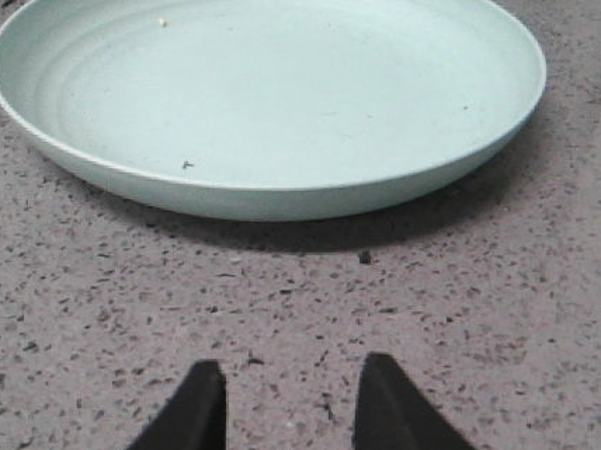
<question>Guess how far pixel (302, 65) is from the lens. A rough figure will do.</question>
<answer>Approximately 295 millimetres.</answer>
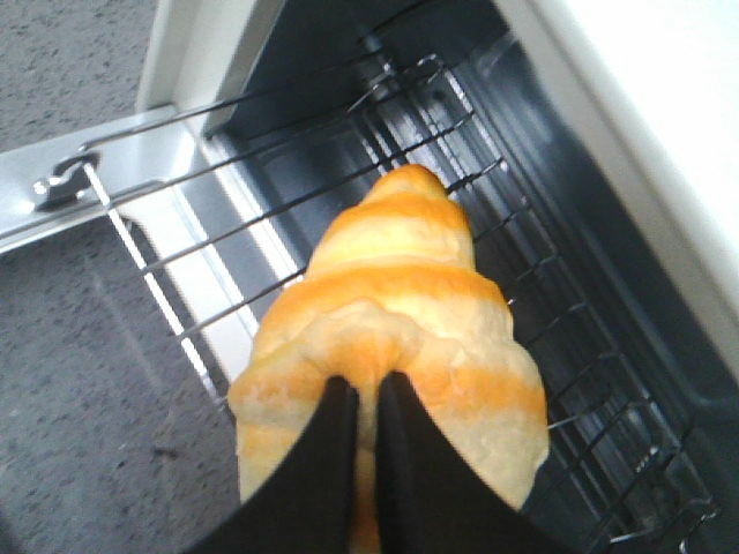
<question>Guess how far pixel (446, 207) is from the lens. A rough figure will do.</question>
<answer>Approximately 150 millimetres.</answer>
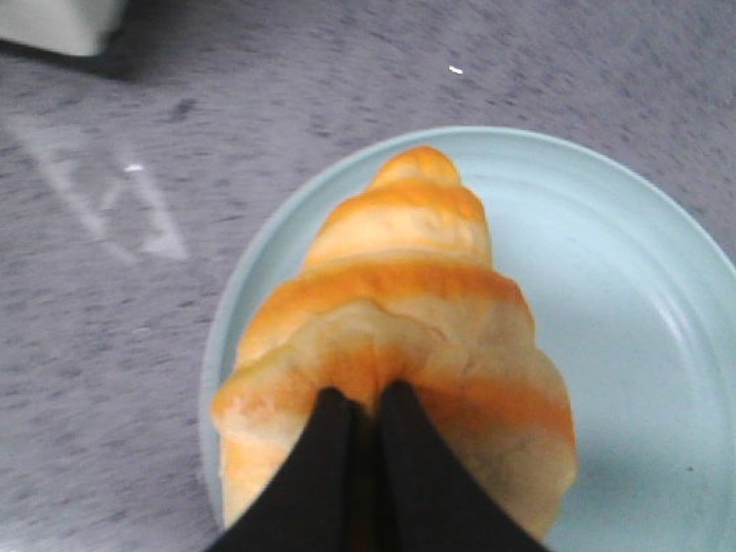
<question>Guess how far pixel (166, 84) is from the lens. A rough figure will do.</question>
<answer>Approximately 260 millimetres.</answer>
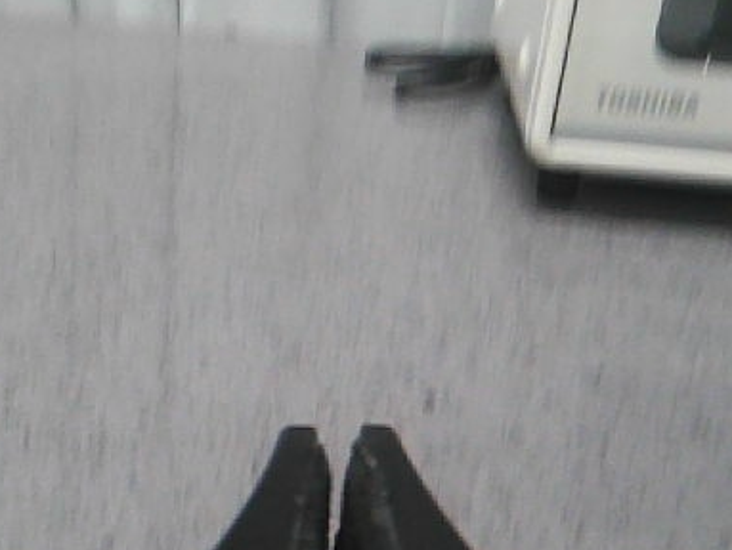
<question>Guess how far pixel (627, 444) is from the lens. A rough figure will do.</question>
<answer>Approximately 276 millimetres.</answer>
